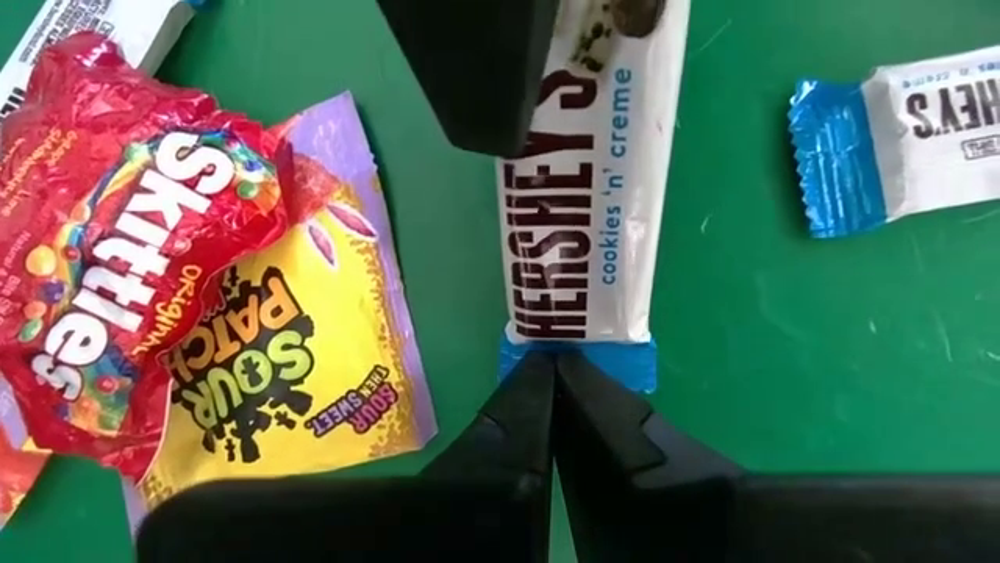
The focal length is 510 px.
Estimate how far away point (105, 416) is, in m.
0.096
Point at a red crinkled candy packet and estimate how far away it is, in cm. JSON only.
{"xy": [141, 171], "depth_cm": 9.8}
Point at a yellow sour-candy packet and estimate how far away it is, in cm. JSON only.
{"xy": [300, 398], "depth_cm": 10.3}
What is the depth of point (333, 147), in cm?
11.2
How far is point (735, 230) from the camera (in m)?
0.108
